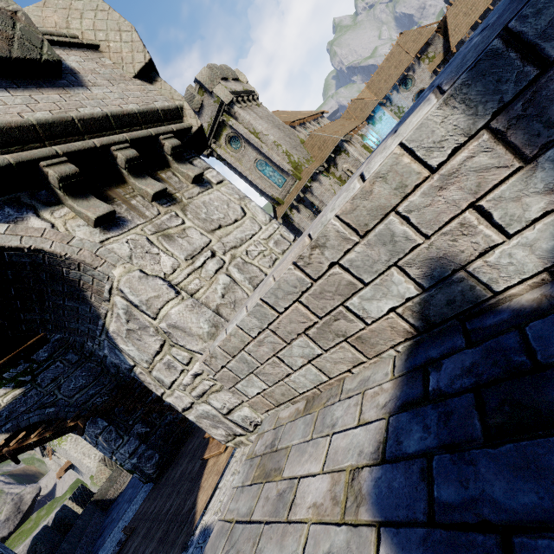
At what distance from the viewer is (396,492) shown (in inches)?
50.3

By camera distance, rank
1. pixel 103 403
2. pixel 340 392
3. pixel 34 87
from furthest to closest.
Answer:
pixel 103 403, pixel 34 87, pixel 340 392

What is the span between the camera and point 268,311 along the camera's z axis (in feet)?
7.37

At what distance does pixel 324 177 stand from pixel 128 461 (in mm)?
27206

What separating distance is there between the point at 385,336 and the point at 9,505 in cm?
9307

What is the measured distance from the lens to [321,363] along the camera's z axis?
92.1 inches

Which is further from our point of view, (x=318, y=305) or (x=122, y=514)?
(x=122, y=514)

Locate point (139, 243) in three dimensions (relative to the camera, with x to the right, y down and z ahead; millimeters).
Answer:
(-1855, -450, 3744)

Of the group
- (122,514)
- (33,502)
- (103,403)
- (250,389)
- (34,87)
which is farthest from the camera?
(33,502)

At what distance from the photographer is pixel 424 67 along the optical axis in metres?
35.8

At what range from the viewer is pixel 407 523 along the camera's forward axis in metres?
1.16

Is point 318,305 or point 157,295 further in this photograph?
point 157,295

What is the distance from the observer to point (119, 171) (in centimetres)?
418

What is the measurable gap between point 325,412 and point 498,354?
1.34 m

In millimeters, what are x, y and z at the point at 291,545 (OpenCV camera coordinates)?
(81, 1527, 1573)

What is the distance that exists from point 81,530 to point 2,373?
26.1 feet

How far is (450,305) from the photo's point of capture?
1.62 meters

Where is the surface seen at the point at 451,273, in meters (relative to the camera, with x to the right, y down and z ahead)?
(0.95, -0.02, 1.52)

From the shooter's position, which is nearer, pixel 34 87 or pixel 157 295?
pixel 157 295

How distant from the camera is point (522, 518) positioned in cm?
87

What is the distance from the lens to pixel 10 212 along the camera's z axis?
3109mm

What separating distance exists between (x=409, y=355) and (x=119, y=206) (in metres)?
4.04

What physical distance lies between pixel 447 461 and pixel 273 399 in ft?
6.62
